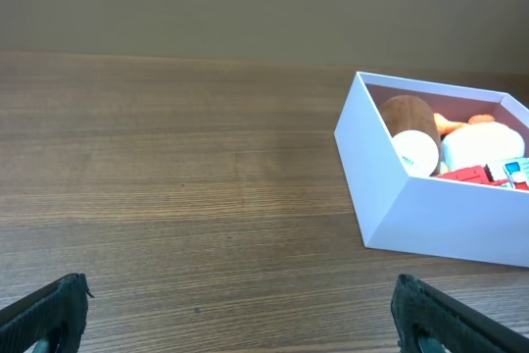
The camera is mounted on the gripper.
The distance between the camera and the brown plush comes out to 338 millimeters.
In this image, the brown plush sits on the gripper's right.
